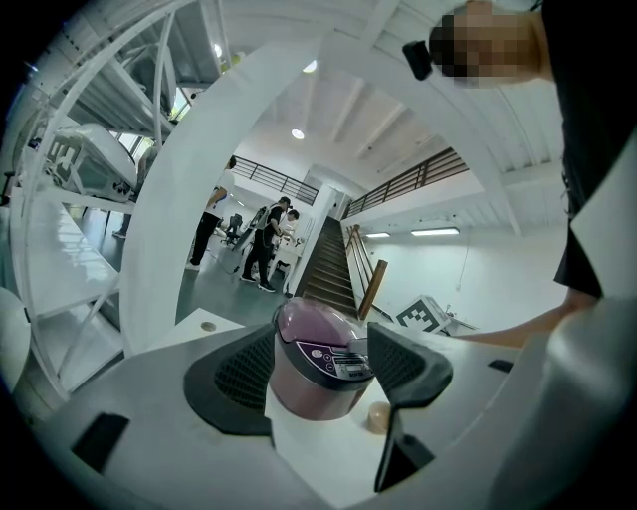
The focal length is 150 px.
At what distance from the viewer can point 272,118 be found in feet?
18.02

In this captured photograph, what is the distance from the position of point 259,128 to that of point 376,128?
5.26 meters

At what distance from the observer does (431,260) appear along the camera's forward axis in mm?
3092

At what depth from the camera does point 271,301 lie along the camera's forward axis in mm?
2158

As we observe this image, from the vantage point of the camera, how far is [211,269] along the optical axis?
2.29 m

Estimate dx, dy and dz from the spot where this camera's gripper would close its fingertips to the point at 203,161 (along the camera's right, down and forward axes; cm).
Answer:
(-52.0, -44.5, 37.7)

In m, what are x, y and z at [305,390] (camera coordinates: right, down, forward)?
(-0.033, 0.260, 0.222)

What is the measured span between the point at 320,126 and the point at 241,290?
7216 millimetres

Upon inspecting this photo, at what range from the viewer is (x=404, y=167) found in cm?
562.6

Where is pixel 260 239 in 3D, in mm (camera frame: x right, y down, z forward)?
(-992, -208, 2286)

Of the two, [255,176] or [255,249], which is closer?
[255,249]

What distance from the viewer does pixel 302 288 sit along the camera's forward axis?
8.255 ft

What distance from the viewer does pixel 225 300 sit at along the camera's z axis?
1.66 m

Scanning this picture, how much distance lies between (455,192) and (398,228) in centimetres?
264.1

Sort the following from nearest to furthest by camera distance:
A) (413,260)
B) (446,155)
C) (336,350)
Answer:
1. (336,350)
2. (446,155)
3. (413,260)

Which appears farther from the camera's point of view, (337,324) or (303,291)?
(303,291)

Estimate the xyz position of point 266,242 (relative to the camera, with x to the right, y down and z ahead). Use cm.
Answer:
(-89.7, -16.0, 230.4)

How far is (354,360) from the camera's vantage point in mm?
268

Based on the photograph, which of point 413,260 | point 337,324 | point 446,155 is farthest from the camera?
point 413,260

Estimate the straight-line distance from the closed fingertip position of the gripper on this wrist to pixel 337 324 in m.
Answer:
0.28

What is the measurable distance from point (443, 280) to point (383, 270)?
1360 millimetres

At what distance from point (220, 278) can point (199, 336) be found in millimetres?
2161

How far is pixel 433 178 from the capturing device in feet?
7.77

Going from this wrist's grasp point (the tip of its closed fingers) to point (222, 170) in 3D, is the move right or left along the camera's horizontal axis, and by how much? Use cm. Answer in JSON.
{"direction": "left", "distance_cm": 51.7}

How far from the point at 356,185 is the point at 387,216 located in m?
4.66

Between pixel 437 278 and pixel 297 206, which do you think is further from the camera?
pixel 297 206

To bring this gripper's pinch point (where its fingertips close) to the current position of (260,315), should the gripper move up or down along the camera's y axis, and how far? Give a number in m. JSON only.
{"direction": "down", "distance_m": 0.720}
